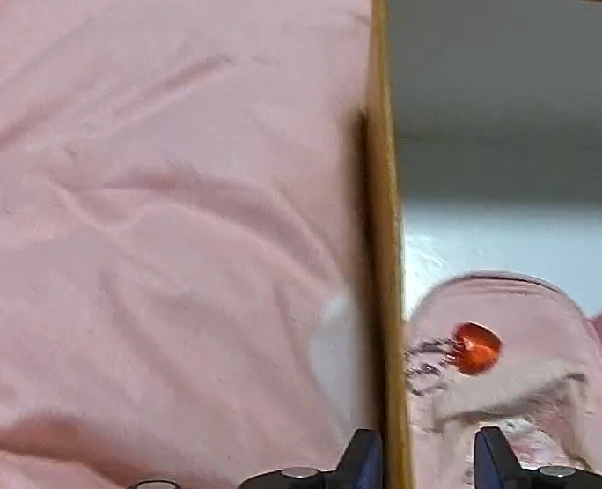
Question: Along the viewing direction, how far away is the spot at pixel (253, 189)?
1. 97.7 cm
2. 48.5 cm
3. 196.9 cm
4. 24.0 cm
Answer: 4

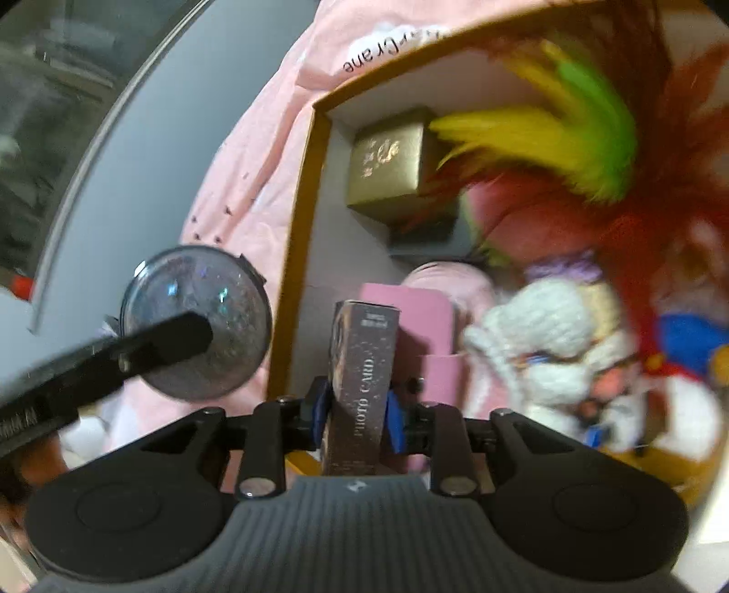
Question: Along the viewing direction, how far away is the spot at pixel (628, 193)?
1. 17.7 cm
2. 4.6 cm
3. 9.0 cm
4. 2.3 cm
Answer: 3

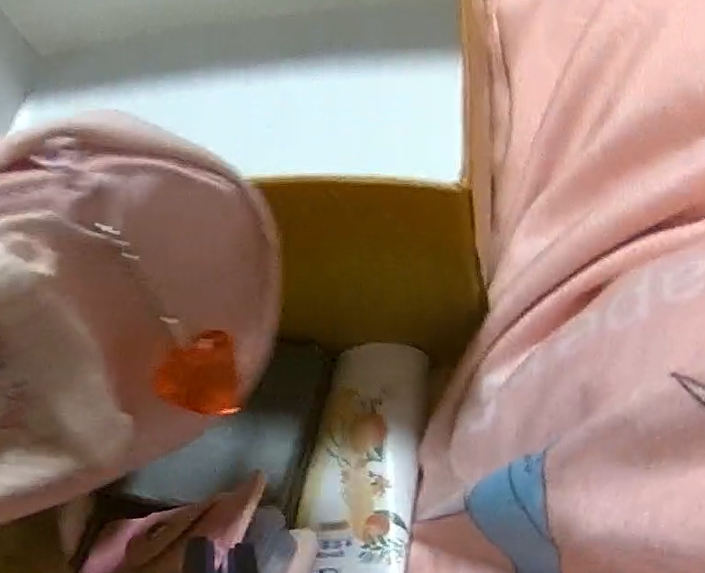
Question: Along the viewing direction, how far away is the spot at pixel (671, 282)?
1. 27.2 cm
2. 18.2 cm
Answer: 2

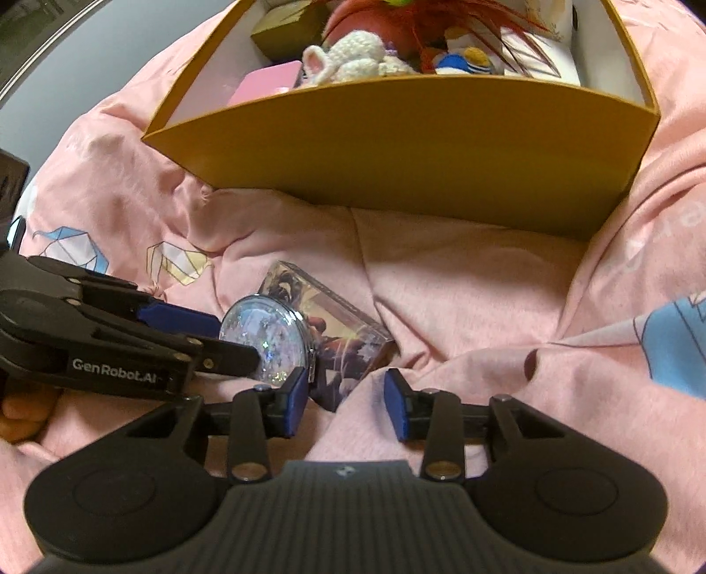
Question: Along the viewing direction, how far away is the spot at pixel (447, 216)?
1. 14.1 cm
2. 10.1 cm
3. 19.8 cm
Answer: 3

